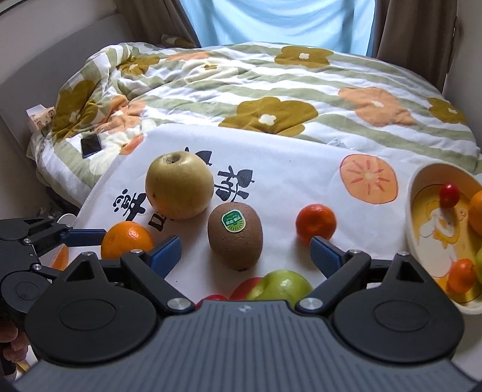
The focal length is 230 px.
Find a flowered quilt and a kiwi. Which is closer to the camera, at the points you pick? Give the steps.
Flowered quilt: pixel (367, 105), depth ≈ 65.2 cm
Kiwi: pixel (235, 230), depth ≈ 18.6 cm
Comparison: 18.6 < 65.2
Closer to the camera: kiwi
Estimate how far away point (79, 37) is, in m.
0.820
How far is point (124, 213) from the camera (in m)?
0.250
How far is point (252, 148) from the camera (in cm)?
30.1
